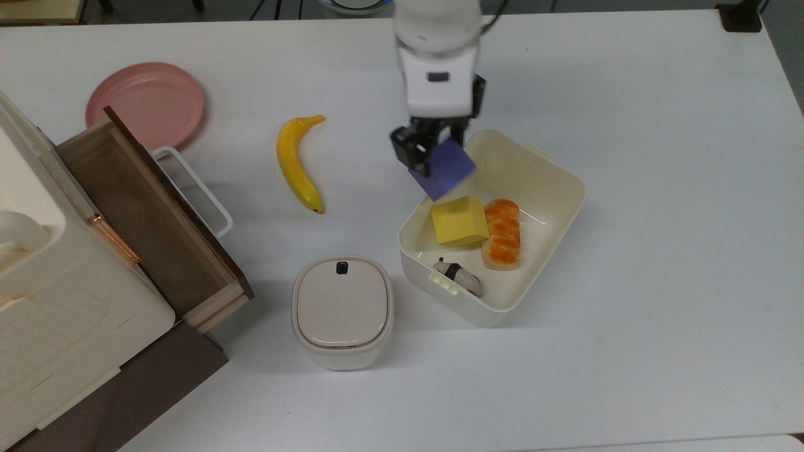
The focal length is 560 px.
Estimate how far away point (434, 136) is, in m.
0.668
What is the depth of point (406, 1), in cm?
49.7
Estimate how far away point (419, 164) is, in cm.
70.9
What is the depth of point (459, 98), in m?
0.534
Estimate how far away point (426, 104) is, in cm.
53.6
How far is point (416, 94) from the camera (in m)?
0.537
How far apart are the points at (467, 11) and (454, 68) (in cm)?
5.4
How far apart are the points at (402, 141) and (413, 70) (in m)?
0.113
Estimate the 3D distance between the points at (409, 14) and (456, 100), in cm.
9.0
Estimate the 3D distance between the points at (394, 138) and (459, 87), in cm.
13.3
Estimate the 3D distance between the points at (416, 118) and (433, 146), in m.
0.048
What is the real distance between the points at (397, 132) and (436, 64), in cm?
12.0
